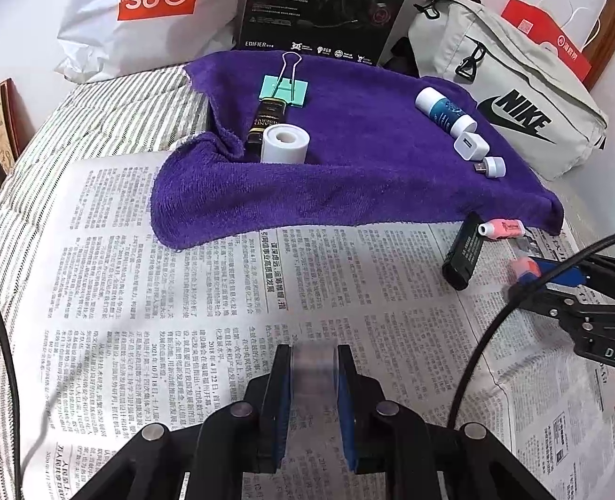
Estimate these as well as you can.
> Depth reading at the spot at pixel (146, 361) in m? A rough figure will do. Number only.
0.11
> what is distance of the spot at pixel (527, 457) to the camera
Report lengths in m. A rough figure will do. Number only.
0.11
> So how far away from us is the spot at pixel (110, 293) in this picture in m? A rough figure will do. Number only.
0.12
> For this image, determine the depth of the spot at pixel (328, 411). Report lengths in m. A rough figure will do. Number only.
0.11
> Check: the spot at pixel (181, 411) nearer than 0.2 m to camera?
Yes.
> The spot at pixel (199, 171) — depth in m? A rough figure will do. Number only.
0.13
